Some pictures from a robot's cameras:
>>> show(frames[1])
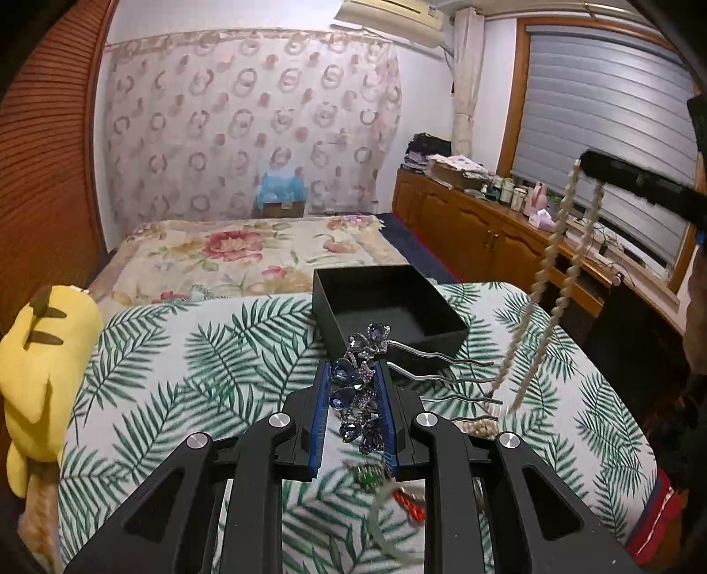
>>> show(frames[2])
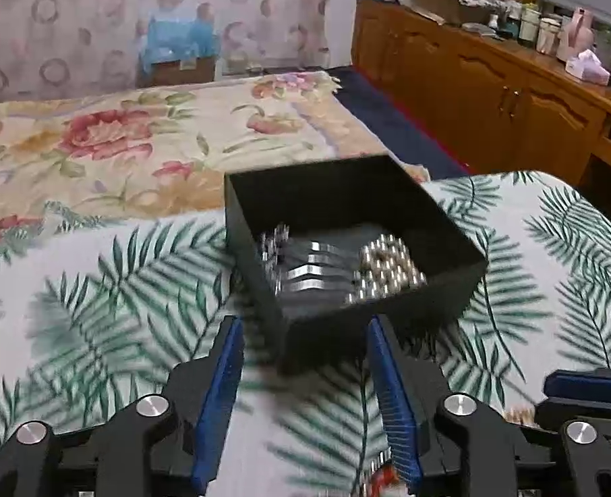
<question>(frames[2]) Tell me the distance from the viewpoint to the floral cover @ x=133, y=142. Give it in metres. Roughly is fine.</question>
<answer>1.0</answer>
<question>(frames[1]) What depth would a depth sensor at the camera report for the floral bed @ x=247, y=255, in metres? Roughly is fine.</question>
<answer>1.0</answer>
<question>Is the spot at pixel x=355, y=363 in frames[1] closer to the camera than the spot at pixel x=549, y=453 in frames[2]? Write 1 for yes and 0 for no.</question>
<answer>0</answer>
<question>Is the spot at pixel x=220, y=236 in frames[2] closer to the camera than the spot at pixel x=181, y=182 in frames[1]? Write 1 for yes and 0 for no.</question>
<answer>1</answer>
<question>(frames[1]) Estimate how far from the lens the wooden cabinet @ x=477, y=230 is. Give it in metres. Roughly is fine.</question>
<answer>1.5</answer>
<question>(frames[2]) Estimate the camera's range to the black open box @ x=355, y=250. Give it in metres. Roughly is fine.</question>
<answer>0.3</answer>
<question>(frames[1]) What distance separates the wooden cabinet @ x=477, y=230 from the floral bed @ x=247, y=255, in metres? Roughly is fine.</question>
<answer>1.3</answer>
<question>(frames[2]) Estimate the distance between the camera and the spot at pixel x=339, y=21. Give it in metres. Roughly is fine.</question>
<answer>2.0</answer>
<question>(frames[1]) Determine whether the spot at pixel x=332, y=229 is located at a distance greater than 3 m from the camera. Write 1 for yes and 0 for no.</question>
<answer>0</answer>
